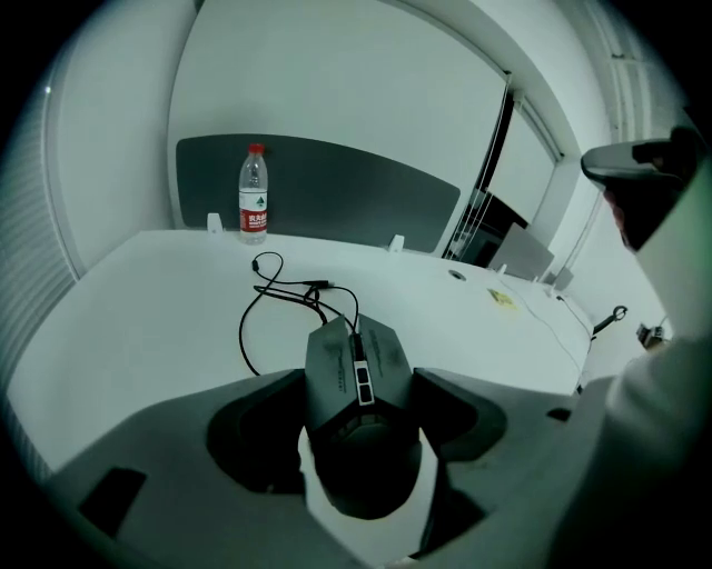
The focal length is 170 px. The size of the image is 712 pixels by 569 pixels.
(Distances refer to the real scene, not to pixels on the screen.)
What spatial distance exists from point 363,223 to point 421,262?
220mm

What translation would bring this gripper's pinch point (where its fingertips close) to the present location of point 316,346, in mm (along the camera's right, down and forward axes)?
(-37, -11, 2)

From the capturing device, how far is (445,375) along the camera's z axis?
3.30 inches

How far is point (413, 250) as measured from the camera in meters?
0.54

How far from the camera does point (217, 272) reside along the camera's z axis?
255 millimetres

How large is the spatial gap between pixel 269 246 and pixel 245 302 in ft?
0.64

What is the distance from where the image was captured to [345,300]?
0.938 ft

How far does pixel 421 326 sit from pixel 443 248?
2.225ft

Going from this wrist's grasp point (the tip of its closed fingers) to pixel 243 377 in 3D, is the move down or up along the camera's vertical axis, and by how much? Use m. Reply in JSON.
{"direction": "down", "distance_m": 0.046}

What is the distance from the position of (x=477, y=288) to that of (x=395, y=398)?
546mm

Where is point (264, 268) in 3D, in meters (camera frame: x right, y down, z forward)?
(-0.182, -0.034, 0.300)

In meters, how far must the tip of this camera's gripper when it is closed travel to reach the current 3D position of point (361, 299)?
0.19

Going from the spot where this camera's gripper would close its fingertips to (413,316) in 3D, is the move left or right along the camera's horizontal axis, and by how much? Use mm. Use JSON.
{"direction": "right", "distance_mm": 94}

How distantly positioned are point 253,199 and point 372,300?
0.32m

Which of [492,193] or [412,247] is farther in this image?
[492,193]

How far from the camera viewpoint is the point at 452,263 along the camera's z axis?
1.947 feet

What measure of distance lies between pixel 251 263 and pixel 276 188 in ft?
0.65

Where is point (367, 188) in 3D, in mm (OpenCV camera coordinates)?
(25, -249, 391)

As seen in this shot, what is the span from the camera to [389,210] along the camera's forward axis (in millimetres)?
440

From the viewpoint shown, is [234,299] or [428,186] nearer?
[234,299]

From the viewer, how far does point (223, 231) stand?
37.0 cm

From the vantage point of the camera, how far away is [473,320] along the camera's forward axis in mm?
330

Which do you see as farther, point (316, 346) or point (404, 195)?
point (404, 195)

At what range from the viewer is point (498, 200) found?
0.79 m

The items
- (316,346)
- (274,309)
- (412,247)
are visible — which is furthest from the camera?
(412,247)

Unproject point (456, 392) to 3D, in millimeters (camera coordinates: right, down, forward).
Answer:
(46, 50, 63)

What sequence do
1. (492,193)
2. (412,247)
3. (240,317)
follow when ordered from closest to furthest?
(240,317) → (412,247) → (492,193)
